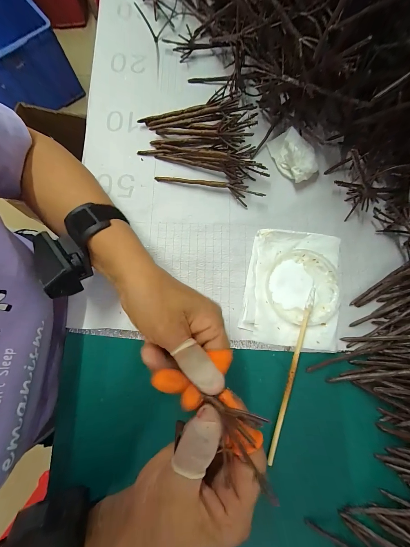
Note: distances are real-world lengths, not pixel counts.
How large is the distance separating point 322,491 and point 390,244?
0.974ft

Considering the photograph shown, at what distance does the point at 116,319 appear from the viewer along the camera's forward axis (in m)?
0.255

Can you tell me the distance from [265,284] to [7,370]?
26.1cm

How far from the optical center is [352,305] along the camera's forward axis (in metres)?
0.265

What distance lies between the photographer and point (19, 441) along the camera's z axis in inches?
7.57

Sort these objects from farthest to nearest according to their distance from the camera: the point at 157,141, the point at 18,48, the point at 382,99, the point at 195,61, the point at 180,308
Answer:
the point at 18,48 → the point at 195,61 → the point at 157,141 → the point at 382,99 → the point at 180,308

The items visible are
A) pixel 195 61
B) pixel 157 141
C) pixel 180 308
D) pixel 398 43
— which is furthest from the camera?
pixel 195 61

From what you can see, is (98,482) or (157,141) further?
(157,141)

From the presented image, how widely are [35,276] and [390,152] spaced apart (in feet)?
1.288

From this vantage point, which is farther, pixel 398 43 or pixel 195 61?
pixel 195 61

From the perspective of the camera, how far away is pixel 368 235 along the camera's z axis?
0.917 ft

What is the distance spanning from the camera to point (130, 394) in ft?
0.861

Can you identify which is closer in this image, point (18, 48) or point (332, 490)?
point (332, 490)

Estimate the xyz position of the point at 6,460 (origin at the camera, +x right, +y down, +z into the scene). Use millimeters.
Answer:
(-164, 154, 181)

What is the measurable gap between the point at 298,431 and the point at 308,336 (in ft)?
0.382

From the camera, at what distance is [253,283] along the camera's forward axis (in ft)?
0.863

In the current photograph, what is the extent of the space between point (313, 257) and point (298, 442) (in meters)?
0.221

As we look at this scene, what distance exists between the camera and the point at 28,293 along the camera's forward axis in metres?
0.199

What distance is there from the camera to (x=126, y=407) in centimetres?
25.6

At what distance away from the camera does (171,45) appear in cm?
32.0

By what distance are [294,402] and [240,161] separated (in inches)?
12.14

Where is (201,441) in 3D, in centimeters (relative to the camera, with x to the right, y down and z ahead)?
(-0.2, 10.5, 13.7)

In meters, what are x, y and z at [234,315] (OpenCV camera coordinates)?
(0.035, 0.050, 0.262)
